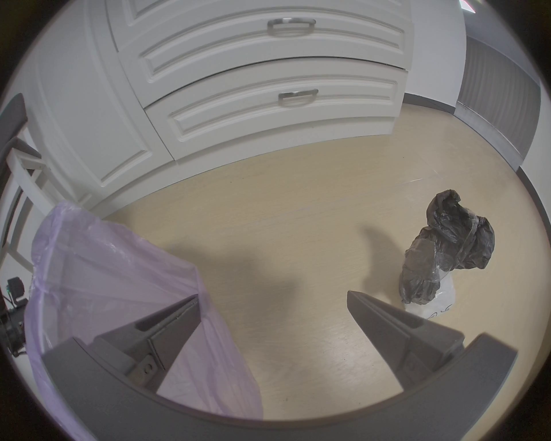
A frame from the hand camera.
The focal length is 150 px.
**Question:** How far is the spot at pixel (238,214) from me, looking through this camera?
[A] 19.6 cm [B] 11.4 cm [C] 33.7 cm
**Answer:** [C] 33.7 cm

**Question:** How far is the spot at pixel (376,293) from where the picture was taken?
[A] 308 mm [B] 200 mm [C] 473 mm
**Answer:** [B] 200 mm

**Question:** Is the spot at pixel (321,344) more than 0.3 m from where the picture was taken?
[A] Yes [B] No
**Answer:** [B] No

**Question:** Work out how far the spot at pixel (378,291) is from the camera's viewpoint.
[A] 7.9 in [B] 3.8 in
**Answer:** [A] 7.9 in

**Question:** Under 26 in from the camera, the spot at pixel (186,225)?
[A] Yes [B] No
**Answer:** [A] Yes

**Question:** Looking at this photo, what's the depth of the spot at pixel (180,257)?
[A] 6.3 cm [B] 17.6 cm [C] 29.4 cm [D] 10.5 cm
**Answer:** [C] 29.4 cm

